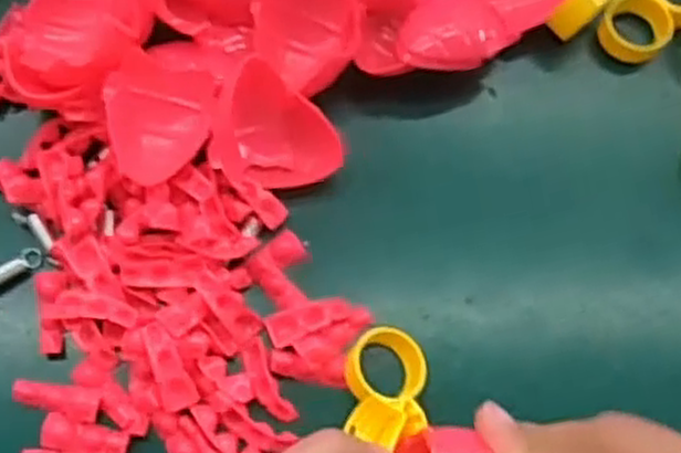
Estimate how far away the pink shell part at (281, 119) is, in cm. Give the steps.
Opposite edges: (262, 58), (262, 187)
Physical size ≈ 4.7 cm
Size in pixels = 187 - 58 = 129 px
Focal length ≈ 850 px
Depth = focal length × physical size / size in pixels = 850 × 4.7 / 129 = 31.0 cm
